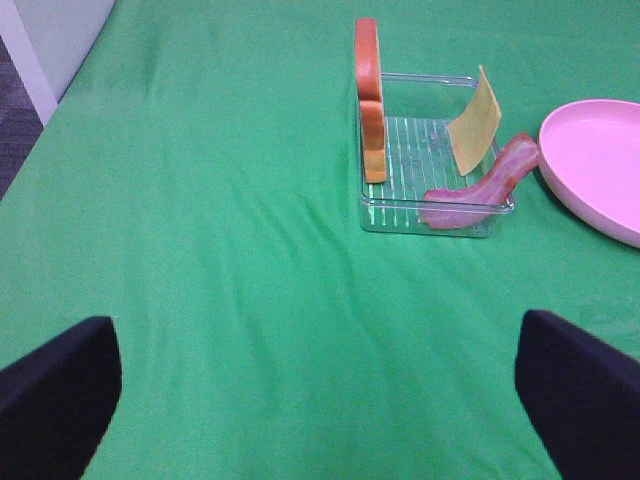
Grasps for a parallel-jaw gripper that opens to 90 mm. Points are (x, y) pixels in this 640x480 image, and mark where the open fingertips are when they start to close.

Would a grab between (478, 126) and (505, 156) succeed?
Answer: No

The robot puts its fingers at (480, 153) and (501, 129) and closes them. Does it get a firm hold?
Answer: No

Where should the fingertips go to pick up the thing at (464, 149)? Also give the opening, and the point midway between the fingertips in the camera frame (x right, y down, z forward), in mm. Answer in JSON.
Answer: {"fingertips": [[455, 112], [503, 114]], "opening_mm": 49, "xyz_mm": [165, -107, 507]}

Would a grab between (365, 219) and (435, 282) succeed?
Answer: No

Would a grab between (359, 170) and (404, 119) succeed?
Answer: No

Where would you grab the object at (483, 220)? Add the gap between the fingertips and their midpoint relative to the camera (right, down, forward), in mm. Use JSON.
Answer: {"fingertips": [[411, 239], [442, 184]], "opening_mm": 82, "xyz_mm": [105, -7, 473]}

